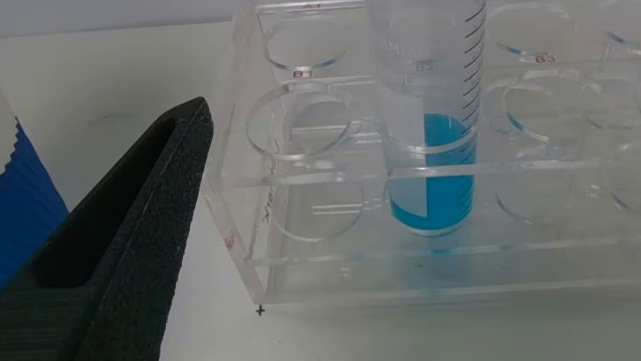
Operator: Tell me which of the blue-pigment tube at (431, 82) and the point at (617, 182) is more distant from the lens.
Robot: The point at (617, 182) is farther.
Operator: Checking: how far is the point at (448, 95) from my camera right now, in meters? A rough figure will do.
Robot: Somewhere near 0.14 m.
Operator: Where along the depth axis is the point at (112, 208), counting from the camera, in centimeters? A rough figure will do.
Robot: That's 9 cm.
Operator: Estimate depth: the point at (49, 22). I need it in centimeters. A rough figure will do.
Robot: Maybe 34 cm.
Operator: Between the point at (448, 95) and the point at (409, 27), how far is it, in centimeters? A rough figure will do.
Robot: About 2 cm, straight-line.
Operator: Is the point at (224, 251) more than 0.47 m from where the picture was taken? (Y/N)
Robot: N
